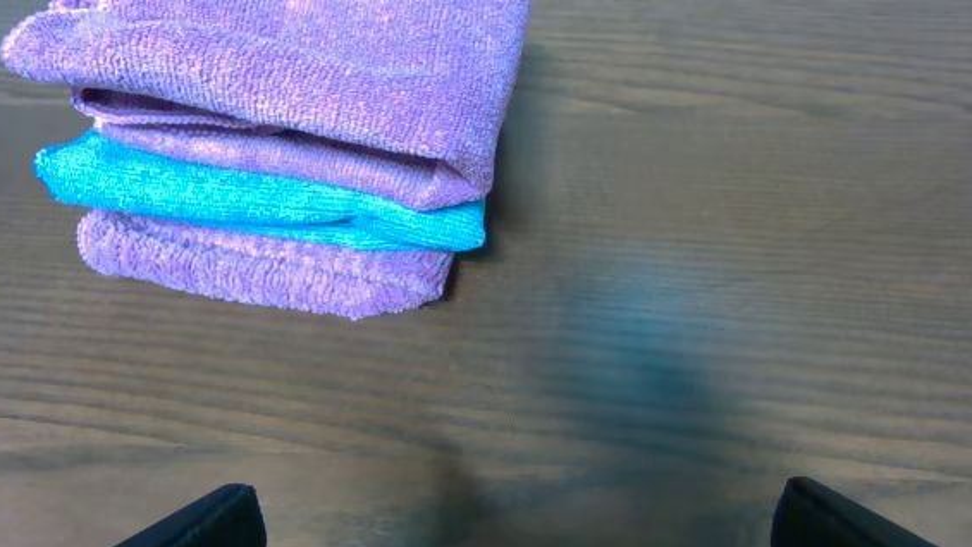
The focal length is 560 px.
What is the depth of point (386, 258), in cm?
21.0
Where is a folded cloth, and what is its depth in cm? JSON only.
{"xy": [282, 155], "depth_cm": 18.4}
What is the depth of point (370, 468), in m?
0.19
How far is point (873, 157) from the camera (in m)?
0.26
